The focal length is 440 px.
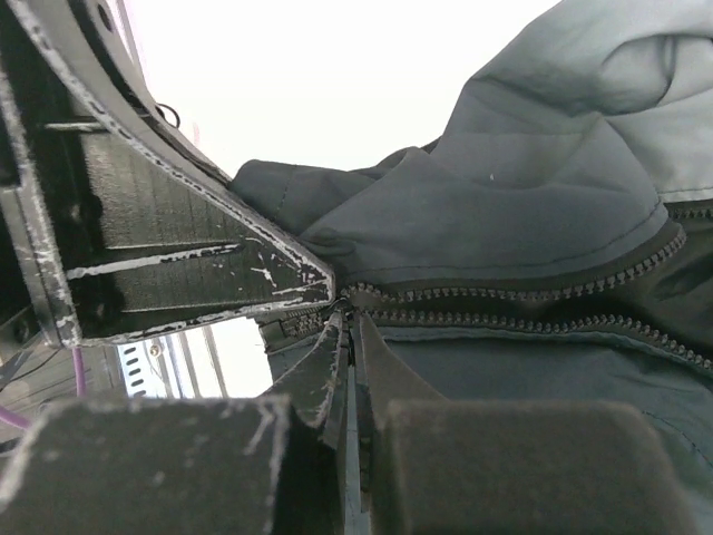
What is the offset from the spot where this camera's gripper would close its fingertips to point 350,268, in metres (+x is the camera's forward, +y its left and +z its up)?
(0.018, 0.002, 0.019)

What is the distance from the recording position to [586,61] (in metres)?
0.23

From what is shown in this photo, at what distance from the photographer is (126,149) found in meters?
0.12

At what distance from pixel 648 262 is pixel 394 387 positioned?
17.8 centimetres

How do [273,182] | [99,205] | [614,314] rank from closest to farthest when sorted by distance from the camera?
[99,205] < [273,182] < [614,314]

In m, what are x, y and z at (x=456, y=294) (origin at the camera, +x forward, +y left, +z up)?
(0.187, -0.042, -0.010)

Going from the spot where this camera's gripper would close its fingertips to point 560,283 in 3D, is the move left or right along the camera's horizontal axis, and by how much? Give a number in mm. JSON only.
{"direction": "right", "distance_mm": 94}

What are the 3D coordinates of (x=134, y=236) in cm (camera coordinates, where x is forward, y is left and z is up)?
(12.7, 6.6, 1.0)

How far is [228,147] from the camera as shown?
39.7cm

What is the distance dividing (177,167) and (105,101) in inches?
0.91

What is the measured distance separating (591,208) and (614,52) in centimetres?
9.3

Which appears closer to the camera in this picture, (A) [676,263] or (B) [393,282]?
(B) [393,282]

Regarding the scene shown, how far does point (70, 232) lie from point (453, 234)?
137 millimetres

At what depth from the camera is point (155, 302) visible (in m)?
0.13

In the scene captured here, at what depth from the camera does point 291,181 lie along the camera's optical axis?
0.16m

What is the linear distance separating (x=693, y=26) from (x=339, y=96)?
236mm

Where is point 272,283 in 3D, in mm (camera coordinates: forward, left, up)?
(142, 28, -4)

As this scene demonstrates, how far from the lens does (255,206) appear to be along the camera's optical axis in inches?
5.95

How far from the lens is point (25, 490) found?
30 mm

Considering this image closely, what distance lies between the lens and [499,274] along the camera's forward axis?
19.5 centimetres

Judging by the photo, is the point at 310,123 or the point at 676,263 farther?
the point at 310,123

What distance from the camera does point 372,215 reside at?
0.17 m

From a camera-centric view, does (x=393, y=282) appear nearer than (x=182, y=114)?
Yes

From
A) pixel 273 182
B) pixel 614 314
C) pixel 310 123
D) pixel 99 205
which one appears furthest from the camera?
pixel 310 123

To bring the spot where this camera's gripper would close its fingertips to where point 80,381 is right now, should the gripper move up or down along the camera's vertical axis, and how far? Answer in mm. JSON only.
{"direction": "down", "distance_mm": 89}

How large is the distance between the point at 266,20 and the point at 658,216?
355mm

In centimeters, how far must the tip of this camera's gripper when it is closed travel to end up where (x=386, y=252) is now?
3.6
